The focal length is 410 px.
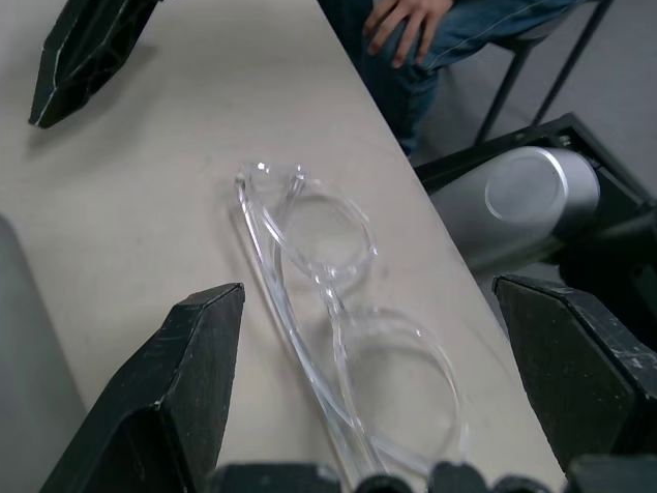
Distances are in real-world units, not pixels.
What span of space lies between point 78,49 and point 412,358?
0.572 feet

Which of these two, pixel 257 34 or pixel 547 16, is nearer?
pixel 257 34

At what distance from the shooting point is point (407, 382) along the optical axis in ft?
0.443

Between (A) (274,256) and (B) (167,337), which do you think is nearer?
(B) (167,337)

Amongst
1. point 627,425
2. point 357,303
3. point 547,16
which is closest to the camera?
point 627,425

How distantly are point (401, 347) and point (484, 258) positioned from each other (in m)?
0.225

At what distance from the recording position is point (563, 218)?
0.289m

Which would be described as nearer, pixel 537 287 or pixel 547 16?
pixel 537 287

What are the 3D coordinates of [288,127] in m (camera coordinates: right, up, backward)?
(-0.018, 0.052, -0.179)

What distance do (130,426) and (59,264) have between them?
110mm

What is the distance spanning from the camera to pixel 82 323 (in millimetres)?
132

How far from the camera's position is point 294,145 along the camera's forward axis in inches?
6.90

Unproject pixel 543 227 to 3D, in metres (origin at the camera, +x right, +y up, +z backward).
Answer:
(0.157, 0.014, -0.296)

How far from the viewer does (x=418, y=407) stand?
5.20 inches

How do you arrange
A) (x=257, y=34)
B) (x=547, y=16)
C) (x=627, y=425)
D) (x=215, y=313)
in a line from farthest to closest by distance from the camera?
(x=547, y=16), (x=257, y=34), (x=215, y=313), (x=627, y=425)

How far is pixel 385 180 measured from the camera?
17.2 cm

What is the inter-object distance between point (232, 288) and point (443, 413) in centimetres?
8.2

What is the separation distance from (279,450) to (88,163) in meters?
0.133

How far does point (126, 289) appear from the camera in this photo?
0.142 meters

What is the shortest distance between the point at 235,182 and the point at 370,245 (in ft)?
0.198

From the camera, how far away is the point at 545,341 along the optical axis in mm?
82

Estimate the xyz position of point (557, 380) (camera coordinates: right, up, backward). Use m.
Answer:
(0.044, -0.026, -0.077)

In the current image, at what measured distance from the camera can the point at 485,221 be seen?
324mm
